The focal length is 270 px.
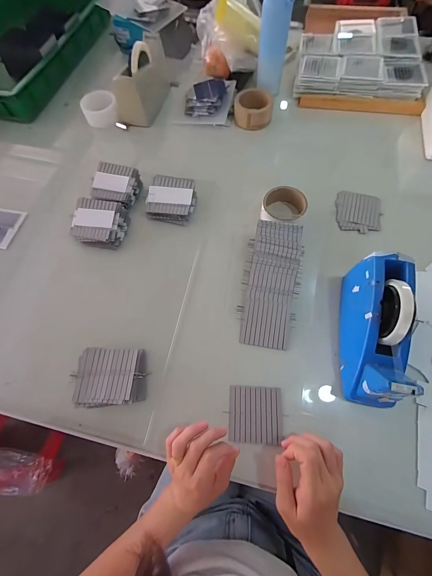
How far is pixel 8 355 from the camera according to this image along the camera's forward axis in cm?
45.9

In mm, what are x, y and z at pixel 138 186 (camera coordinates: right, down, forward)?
(-170, -224, 584)

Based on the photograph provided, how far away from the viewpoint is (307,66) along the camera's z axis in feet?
2.181

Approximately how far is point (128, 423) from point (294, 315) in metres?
0.317

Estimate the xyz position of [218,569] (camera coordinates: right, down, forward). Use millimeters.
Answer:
(3, 374, 351)

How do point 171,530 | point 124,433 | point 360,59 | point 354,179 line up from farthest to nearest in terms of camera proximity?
point 360,59 → point 354,179 → point 124,433 → point 171,530

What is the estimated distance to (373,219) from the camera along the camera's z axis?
0.534m

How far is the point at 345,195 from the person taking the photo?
1.847 ft

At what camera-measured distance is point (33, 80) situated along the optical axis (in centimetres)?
68.1

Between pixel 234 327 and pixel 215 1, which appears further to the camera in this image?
pixel 215 1

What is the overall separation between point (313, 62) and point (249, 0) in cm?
24.6

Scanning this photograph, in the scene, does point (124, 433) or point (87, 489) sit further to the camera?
point (87, 489)

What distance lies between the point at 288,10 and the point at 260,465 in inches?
33.94

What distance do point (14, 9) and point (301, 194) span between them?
4.228ft

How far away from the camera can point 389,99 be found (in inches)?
25.55

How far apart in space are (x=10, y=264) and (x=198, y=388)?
17.50 inches

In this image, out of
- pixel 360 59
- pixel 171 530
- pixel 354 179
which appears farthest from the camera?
pixel 360 59

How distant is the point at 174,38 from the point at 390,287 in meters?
0.919

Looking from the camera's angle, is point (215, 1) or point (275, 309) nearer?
point (275, 309)

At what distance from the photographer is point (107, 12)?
0.897 metres

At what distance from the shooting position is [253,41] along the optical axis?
25.44 inches

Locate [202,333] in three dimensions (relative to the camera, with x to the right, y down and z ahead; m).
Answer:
(-0.023, 0.080, 0.460)

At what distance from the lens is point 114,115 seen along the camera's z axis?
0.692 meters
